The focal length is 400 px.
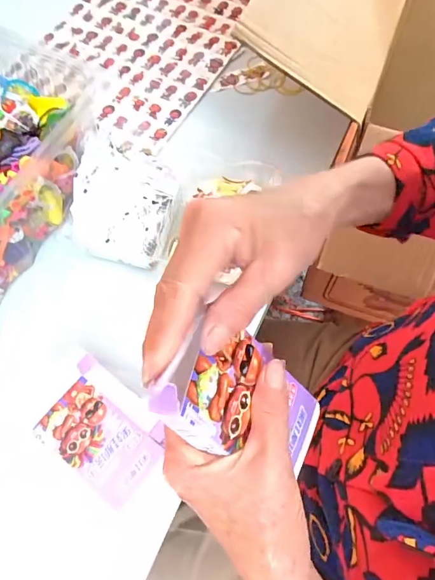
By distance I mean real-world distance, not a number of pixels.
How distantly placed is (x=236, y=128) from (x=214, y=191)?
148mm

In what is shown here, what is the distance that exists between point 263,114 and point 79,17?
14.16 inches

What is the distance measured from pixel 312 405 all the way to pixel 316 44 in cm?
41.1

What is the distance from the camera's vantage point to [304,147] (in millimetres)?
562

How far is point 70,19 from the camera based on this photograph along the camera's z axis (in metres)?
0.662

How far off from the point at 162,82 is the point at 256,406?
547 mm

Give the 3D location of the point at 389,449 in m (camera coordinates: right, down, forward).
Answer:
(0.118, 0.109, 0.276)

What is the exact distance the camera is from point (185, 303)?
0.189 meters

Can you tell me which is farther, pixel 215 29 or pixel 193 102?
pixel 215 29

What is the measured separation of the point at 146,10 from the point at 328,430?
705 mm

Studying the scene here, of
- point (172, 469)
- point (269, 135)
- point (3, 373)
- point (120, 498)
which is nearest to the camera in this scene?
point (172, 469)

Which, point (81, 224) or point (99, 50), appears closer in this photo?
point (81, 224)

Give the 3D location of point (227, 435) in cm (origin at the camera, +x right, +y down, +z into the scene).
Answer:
(0.5, 7.5, 20.9)

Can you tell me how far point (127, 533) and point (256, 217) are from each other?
16.63 inches

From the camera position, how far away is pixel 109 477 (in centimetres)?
36.5

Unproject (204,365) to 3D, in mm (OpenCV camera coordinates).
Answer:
(-7, 38, 204)

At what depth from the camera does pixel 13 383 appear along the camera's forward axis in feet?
1.417

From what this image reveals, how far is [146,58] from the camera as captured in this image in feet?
2.067

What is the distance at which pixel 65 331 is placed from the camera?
447 millimetres

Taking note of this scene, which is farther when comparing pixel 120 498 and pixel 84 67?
pixel 84 67

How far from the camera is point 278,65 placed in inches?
17.09

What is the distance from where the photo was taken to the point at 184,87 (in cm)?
60.4

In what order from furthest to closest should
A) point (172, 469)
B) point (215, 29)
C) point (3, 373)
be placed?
point (215, 29), point (3, 373), point (172, 469)
